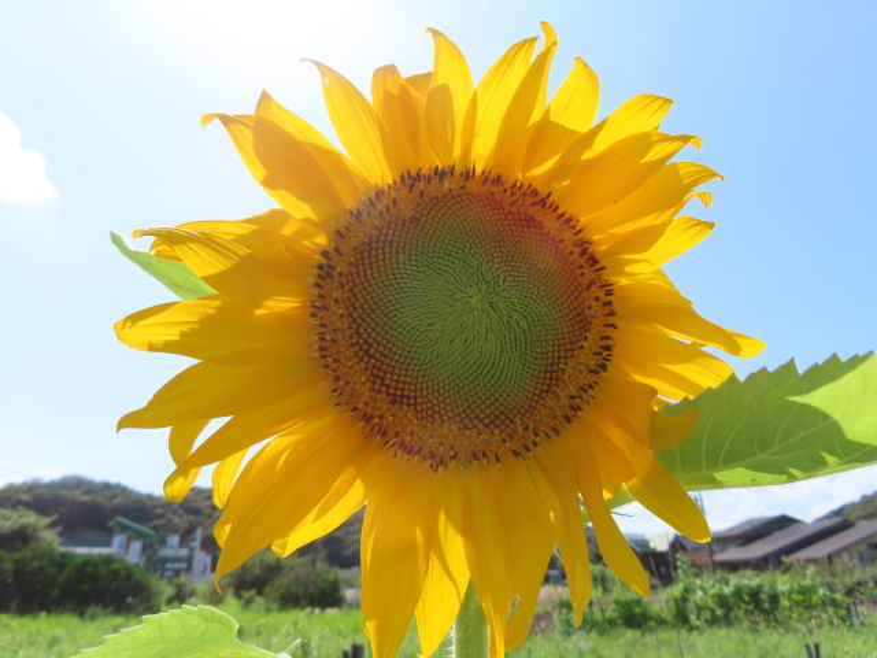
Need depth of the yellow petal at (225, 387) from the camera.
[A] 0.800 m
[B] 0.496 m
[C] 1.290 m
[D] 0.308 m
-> D
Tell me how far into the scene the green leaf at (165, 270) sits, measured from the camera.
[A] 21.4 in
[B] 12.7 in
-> B
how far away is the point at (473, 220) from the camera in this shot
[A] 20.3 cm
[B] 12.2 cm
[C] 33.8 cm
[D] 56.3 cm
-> C
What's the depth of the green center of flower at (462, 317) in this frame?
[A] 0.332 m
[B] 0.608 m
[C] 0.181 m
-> A
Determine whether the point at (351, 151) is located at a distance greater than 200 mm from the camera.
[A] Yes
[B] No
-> A
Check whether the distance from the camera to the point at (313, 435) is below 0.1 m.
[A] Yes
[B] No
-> B
